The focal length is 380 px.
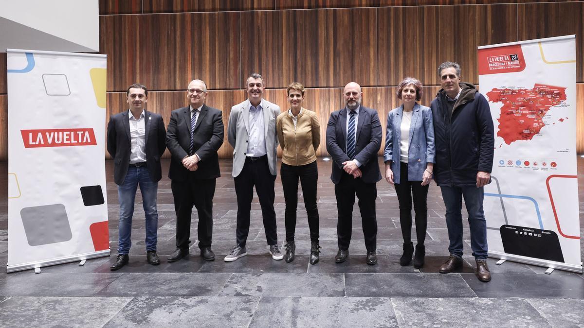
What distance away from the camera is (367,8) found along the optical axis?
1093cm

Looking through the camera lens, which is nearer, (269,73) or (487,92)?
(487,92)

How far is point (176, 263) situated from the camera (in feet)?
9.71

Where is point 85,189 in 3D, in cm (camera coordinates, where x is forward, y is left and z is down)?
(303, 163, 20)

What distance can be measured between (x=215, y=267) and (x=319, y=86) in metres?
8.94

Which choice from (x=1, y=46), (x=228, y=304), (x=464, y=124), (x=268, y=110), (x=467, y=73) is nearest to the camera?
(x=228, y=304)

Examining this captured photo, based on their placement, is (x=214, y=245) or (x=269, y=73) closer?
(x=214, y=245)

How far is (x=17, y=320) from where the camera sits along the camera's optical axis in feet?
6.60

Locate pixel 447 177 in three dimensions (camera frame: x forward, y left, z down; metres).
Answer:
(2.67, -1.09, 0.09)

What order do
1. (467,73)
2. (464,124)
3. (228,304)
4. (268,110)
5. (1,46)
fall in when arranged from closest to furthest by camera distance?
1. (228,304)
2. (464,124)
3. (268,110)
4. (1,46)
5. (467,73)

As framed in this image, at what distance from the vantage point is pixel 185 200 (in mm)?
3107

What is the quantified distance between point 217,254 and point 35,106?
1.78 m

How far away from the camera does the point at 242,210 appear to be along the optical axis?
10.2 ft

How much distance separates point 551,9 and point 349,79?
19.4 feet

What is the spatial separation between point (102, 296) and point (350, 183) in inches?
71.2

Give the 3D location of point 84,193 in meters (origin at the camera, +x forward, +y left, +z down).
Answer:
(3.02, 1.64, 0.23)

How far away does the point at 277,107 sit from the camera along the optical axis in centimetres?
314

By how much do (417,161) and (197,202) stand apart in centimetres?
173

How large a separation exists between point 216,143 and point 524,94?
232 cm

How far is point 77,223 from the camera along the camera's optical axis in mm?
3018

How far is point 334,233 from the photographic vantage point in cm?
382

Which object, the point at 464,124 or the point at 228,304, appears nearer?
the point at 228,304

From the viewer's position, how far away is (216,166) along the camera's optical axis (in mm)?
3107
